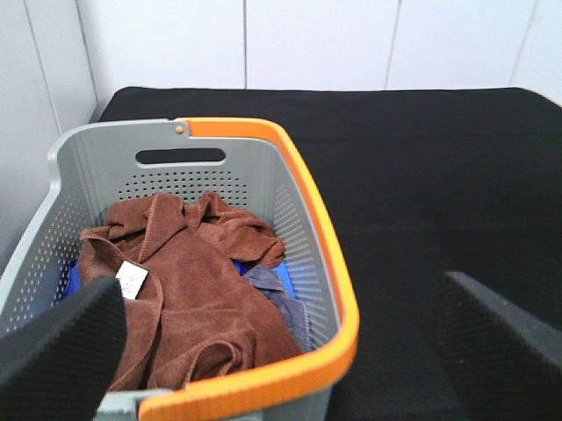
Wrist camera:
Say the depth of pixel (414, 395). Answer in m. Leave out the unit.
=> 0.448
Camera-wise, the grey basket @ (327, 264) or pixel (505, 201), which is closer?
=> grey basket @ (327, 264)
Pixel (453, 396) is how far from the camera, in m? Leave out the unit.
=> 0.449
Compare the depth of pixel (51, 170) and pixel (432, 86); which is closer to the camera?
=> pixel (51, 170)
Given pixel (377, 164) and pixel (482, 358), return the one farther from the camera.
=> pixel (377, 164)
